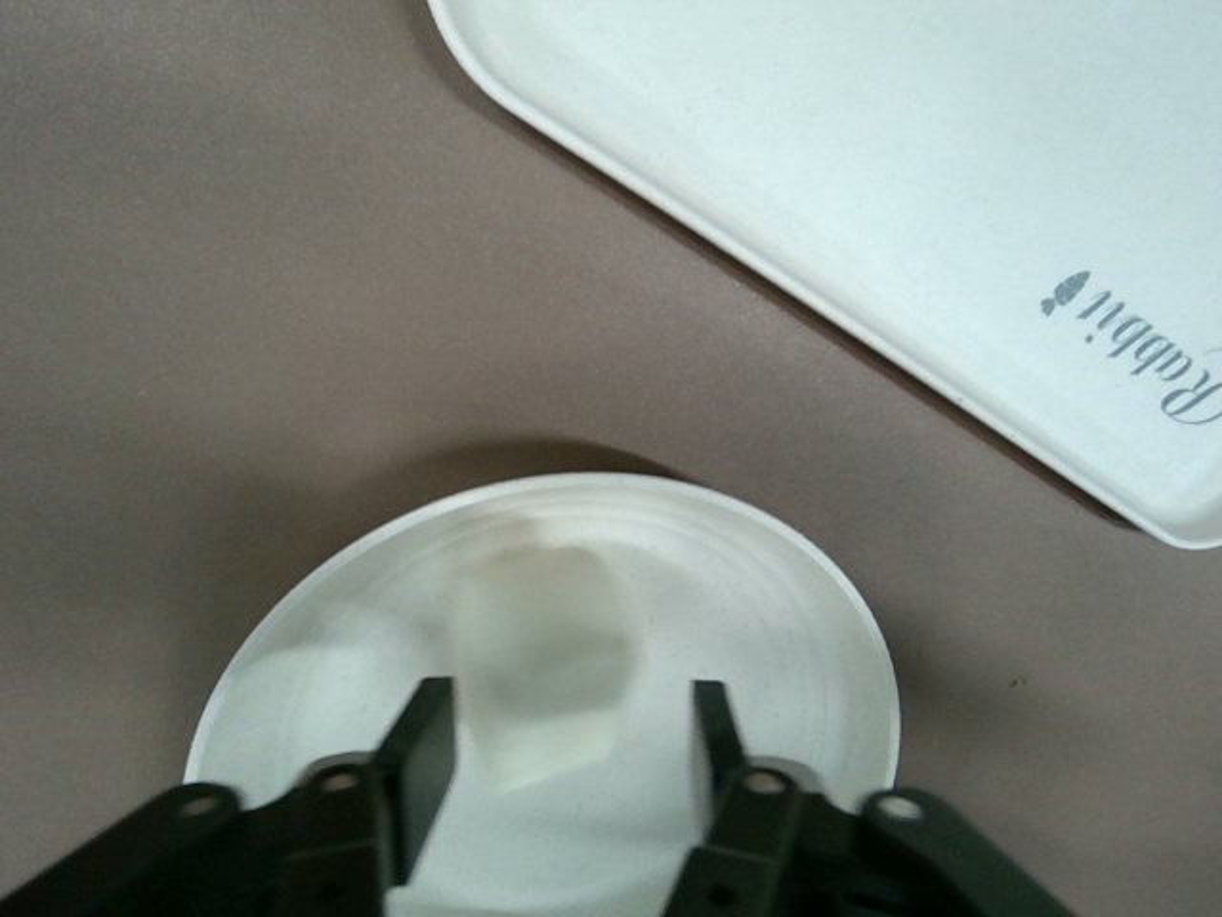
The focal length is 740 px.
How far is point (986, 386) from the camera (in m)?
0.21
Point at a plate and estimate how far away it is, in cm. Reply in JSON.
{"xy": [823, 631], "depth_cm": 21.4}
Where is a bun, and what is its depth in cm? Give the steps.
Location: (545, 660)
Opposite edges: (528, 542), (563, 773)
Span in the image = √((563 − 528)² + (773 − 542)²) = 234 px
True span ≈ 6.5 cm
Depth = focal length × true span / span in the image = 740 × 6.5 / 234 = 20.6 cm
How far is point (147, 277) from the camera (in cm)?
16.3
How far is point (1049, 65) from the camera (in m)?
0.18
